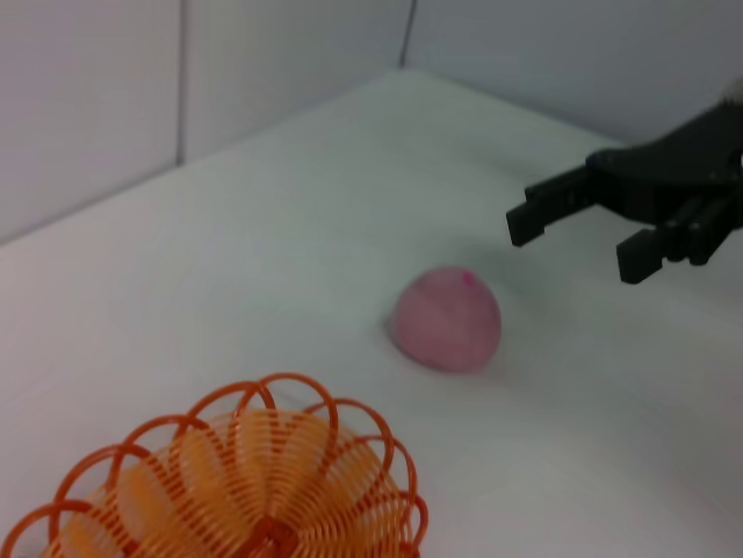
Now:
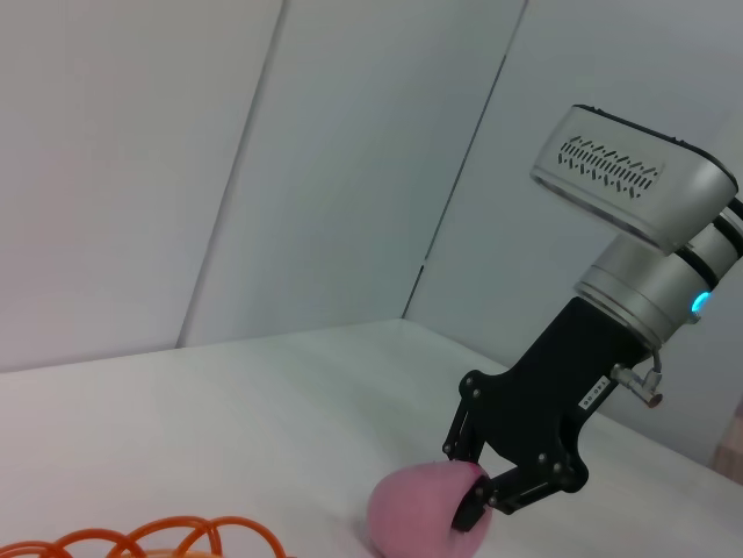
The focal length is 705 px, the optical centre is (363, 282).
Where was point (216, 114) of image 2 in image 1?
out of view
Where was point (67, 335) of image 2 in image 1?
[67, 184]
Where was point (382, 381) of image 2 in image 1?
[392, 154]
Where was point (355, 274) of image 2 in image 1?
[346, 33]
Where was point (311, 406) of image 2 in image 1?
[326, 202]
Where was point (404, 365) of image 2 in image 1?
[412, 127]
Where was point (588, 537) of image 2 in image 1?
[608, 285]
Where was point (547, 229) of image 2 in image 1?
out of view
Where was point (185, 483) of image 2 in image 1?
[223, 320]
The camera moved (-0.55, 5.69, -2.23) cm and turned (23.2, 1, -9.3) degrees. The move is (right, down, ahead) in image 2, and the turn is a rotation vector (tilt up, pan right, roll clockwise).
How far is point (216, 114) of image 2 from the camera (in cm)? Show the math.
In image 1: out of view, so can't triangulate
Depth by eye ≈ 49.9 cm
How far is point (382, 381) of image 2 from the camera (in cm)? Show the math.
In image 1: (392, 154)
Lens distortion: small
Without the rotation = (392, 154) rotated by (-23.2, -1, 9.3) degrees = (377, 448)
Parallax in y = 448 - 381 = 67 px
Pixels from centre = 448 - 282 = 166 px
Depth = (focal length × move down - pixels from centre × move ahead) / parallax = (705 × 5.69 - 166 × (-2.23)) / 67 = (4011.45 - (-370.18)) / 67 = 4381.63 / 67 = 65.4 cm
